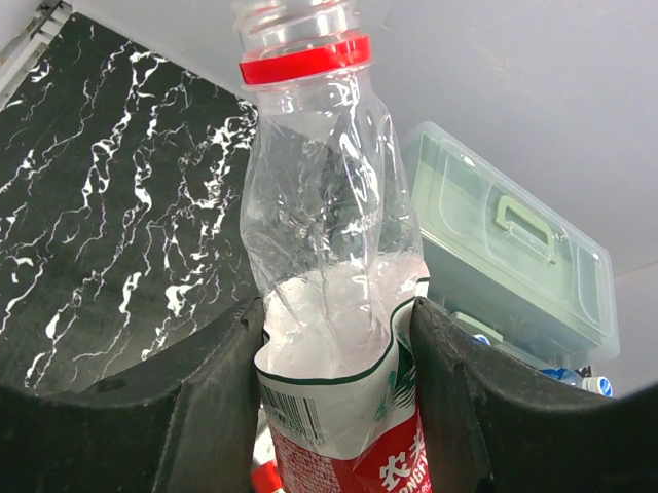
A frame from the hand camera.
How far into the scene is the surface at (501, 233), counting from the camera, in millimeters? Leave out the unit. 582
I'm wondering how far the surface at (345, 435) is from the surface at (26, 76). [millimeters] Leave out the unit. 644
From the camera, how far is the surface at (612, 180), in millimeters? Leave out the unit. 756
I want to know how far the surface at (26, 76) is from the camera. [millimeters] Leave out the unit. 563
What's the 3D distance the surface at (501, 233) to the surface at (121, 454), in millimeters? Leave out the unit. 585
Judging from the image, how far is the surface at (647, 244) from the surface at (657, 140), in millimeters? Leave out the unit. 304
What distance is the surface at (121, 454) from the camera at, in millimeters? Leave out the unit. 57
Does the surface at (647, 244) lie farther from the camera than the surface at (657, 140)? Yes.
